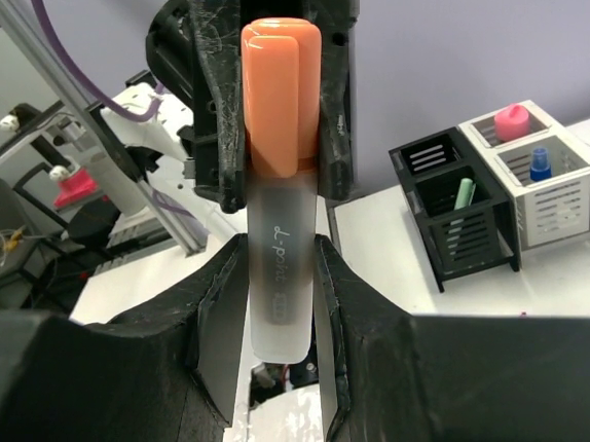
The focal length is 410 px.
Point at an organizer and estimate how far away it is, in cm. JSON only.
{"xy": [467, 241], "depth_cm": 51.2}
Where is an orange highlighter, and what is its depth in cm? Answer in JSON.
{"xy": [282, 48], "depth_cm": 11.2}
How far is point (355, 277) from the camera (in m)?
0.101
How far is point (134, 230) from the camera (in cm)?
105.5
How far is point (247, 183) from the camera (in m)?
0.131
